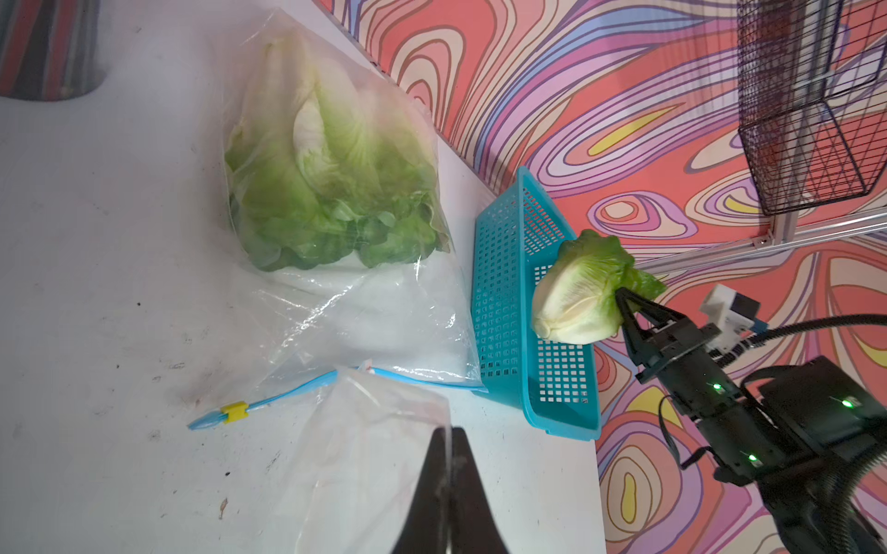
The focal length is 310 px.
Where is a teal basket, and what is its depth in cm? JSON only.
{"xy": [500, 287], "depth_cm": 43.0}
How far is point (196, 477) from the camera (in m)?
0.20
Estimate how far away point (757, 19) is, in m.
0.37
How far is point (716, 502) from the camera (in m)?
0.62
